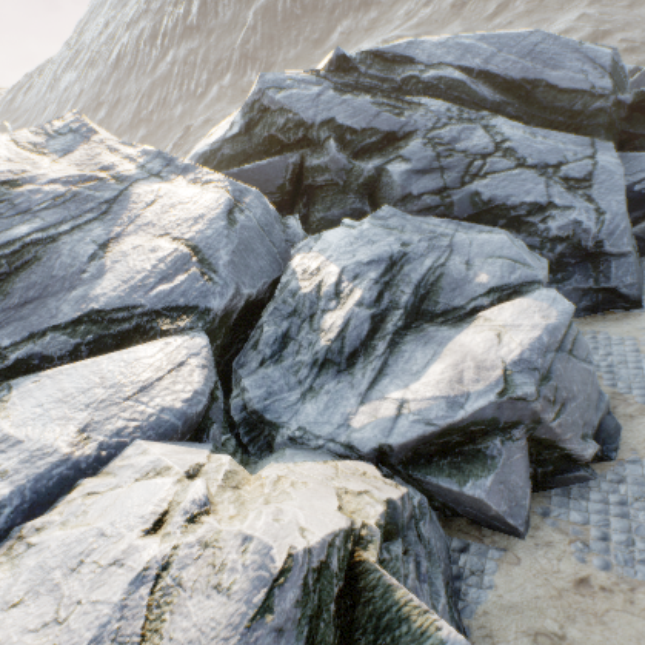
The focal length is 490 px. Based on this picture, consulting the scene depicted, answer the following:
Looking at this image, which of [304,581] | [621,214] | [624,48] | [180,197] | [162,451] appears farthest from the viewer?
[624,48]

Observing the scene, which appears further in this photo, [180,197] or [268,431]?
[180,197]

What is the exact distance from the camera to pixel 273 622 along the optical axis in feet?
10.4

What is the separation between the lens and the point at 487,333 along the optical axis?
863 centimetres

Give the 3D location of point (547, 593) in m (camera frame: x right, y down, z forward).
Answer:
(2.88, 3.52, 6.55)

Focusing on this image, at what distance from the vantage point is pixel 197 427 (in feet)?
21.8

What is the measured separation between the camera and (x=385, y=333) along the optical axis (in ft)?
29.9

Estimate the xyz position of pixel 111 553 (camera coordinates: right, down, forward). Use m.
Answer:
(-1.77, 1.94, 3.91)

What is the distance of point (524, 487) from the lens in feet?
24.2

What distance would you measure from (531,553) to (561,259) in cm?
808

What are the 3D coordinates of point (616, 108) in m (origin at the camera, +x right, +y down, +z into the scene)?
(8.75, -6.40, 15.96)

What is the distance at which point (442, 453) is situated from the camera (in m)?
7.52

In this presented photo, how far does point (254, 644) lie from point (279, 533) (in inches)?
30.0

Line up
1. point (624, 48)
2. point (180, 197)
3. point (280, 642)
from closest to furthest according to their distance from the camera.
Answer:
point (280, 642), point (180, 197), point (624, 48)

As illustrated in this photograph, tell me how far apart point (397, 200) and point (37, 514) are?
38.0ft

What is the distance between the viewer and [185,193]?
11.2 meters

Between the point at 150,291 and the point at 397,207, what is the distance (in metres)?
7.87

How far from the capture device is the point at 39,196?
418 inches

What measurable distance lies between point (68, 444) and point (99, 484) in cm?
98

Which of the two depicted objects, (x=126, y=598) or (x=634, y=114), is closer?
(x=126, y=598)

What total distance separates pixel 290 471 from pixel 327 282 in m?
4.93

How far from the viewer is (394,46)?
17.3 m

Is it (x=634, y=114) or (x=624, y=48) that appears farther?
(x=624, y=48)
